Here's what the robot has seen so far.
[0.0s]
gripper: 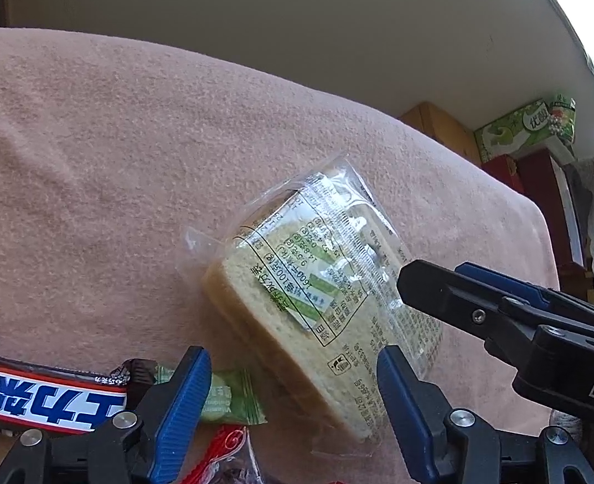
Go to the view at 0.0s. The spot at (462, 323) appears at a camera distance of 9.4 cm.
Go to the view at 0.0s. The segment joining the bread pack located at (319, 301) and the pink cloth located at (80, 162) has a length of 11.6 cm.
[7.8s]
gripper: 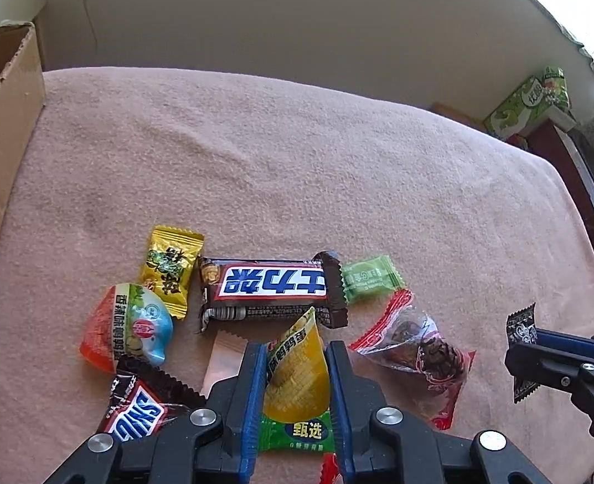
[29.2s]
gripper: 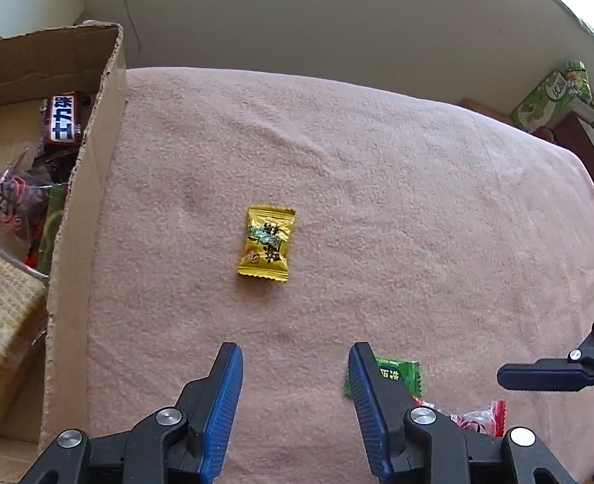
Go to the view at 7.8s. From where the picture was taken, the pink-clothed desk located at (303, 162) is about 22.4 cm away.
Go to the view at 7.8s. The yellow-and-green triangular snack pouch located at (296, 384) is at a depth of 10.6 cm.
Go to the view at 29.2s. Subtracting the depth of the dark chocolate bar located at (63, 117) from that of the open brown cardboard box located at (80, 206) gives -3.1 cm.
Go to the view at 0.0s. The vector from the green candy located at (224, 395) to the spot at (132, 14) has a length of 62.0 cm.
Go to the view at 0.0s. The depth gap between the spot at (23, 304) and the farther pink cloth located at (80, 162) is 2.4 cm.
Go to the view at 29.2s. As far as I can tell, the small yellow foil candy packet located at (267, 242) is 19.2 cm from the camera.
